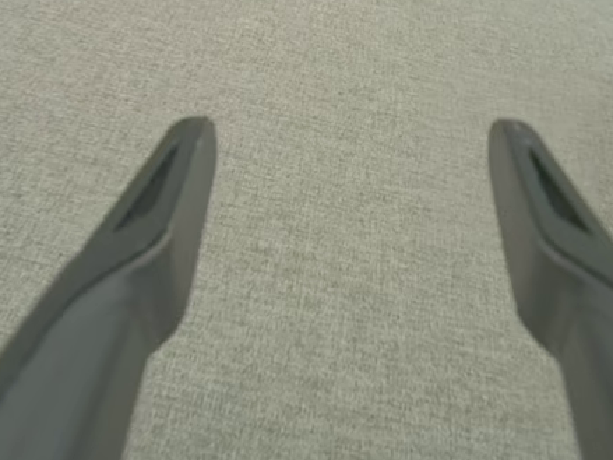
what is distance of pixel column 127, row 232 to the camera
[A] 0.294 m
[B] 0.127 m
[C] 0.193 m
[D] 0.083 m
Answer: [D]
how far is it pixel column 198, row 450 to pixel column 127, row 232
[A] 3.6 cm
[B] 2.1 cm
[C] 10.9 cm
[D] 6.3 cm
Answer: [C]
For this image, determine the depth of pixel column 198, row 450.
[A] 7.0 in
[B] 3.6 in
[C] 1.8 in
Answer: [A]
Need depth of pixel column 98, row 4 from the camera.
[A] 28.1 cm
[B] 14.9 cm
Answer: [A]
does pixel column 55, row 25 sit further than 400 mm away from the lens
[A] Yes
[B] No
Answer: [B]
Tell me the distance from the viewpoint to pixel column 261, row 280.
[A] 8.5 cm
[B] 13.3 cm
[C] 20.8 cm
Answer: [C]
